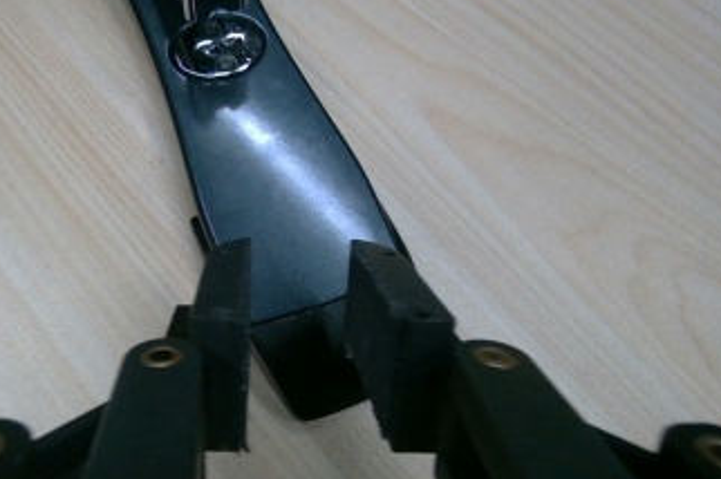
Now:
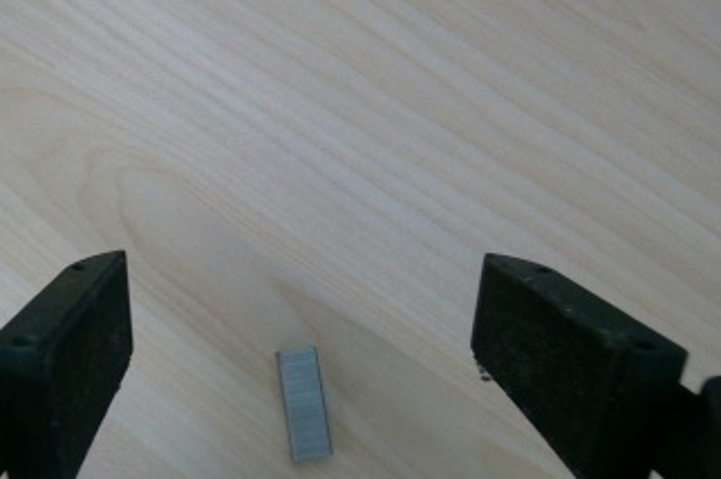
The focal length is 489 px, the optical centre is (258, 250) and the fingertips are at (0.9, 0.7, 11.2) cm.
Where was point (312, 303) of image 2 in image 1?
out of view
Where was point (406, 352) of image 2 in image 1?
out of view
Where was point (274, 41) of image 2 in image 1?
out of view
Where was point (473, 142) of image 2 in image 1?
out of view
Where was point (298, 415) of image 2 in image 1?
out of view
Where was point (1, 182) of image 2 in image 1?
[535, 249]
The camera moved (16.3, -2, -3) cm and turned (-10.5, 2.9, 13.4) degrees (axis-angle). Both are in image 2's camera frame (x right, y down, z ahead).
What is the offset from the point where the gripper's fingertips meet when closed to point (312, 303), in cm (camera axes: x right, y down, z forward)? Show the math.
Match in image 1: out of view, so can't triangulate
Estimated depth ≈ 17.0 cm
Right of the camera = (x - centre x) * depth / focal length = (312 - 258) * 17.0 / 489 = 1.9 cm
Down from the camera = (y - centre y) * depth / focal length = (303 - 250) * 17.0 / 489 = 1.8 cm
Offset = (right, down, depth) - fingertips = (1.9, 1.8, 17.0) - (0.9, 0.7, 11.2) = (1.0, 1.1, 5.8) cm
If I closed now, would that point be between the fingertips? no
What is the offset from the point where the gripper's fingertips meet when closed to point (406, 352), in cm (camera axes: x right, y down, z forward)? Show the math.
Match in image 1: out of view, so can't triangulate
Estimated depth ≈ 16.7 cm
Right of the camera = (x - centre x) * depth / focal length = (406 - 258) * 16.7 / 489 = 5.1 cm
Down from the camera = (y - centre y) * depth / focal length = (352 - 250) * 16.7 / 489 = 3.5 cm
Offset = (right, down, depth) - fingertips = (5.1, 3.5, 16.7) - (0.9, 0.7, 11.2) = (4.2, 2.8, 5.5) cm
If I closed now, would that point be between the fingertips? no
